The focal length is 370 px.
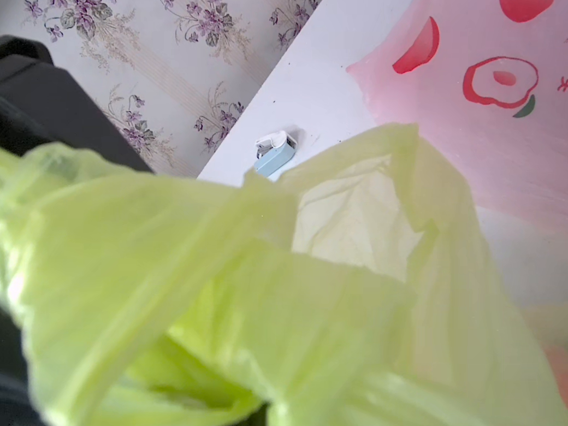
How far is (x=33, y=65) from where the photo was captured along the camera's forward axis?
8.9cm

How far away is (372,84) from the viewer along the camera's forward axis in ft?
1.382

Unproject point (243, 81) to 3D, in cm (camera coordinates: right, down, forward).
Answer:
(-7.8, -23.4, 67.4)

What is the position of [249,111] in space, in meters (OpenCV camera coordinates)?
(-0.061, -0.162, 0.611)

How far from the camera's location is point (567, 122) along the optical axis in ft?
1.053

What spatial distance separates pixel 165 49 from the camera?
0.573 meters

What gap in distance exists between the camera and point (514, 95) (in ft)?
1.162

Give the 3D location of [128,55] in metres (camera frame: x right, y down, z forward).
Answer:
(-0.250, -0.234, 0.546)

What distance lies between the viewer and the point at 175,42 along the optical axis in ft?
1.888

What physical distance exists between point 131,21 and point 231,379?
1.944ft

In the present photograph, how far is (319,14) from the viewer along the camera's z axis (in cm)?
59.7

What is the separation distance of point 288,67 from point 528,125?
14.13 inches

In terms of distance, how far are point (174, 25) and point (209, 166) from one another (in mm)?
224

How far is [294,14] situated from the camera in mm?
667

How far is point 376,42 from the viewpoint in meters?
0.495
